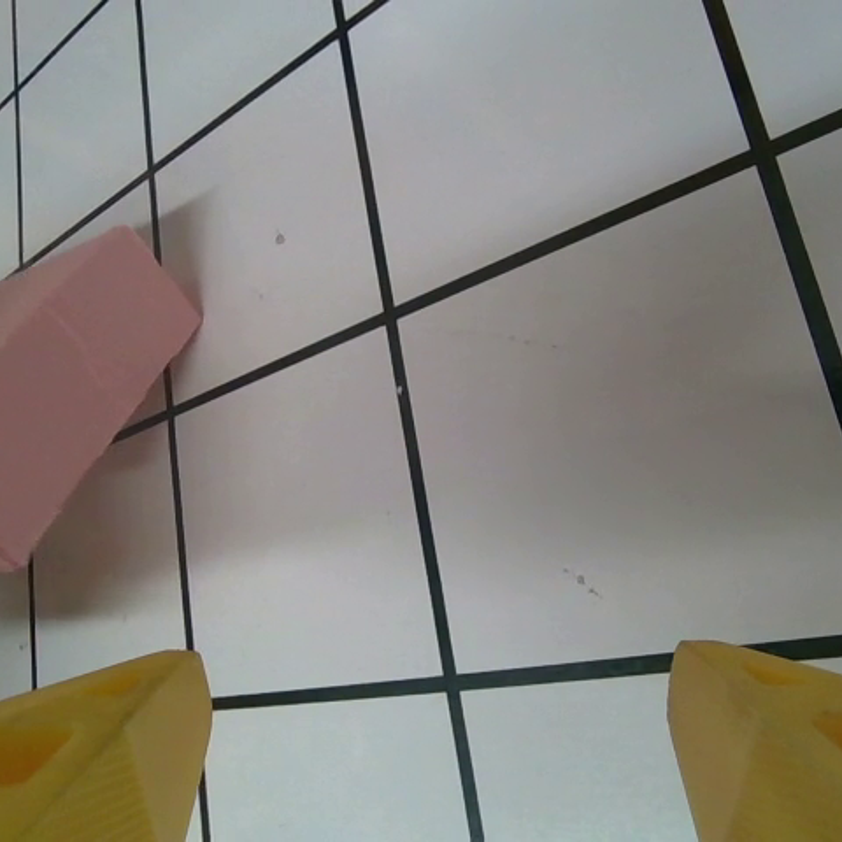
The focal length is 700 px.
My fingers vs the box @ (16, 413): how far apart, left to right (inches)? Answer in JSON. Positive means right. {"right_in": -4.5}
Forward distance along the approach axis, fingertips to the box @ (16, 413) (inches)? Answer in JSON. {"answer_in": 4.0}
